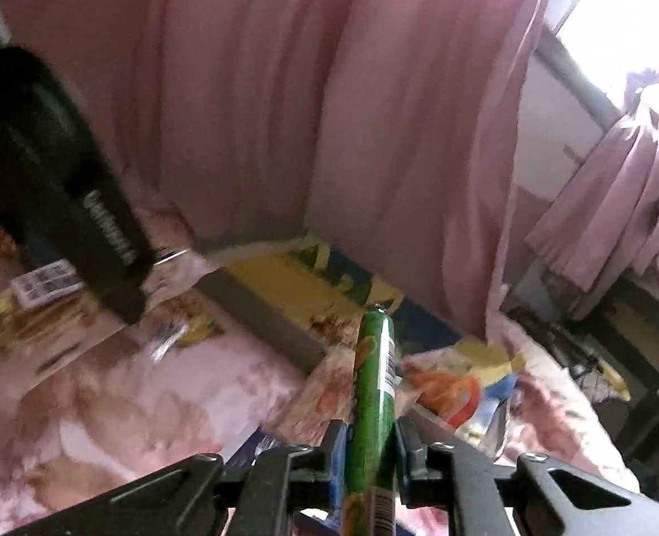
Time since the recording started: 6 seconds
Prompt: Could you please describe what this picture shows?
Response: A black gripper holds a green tube-shaped item above a floral-patterned surface with various packets on it, with pink curtains hanging behind.

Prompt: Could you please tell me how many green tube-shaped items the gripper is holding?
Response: Just one

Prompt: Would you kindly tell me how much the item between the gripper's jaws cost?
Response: I can't tell its price from the photo.

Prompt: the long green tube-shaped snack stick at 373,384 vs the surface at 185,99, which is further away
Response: the surface at 185,99

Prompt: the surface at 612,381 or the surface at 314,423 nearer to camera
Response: the surface at 314,423

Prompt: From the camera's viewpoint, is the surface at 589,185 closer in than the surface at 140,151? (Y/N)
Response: N

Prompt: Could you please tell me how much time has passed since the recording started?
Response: 6 seconds

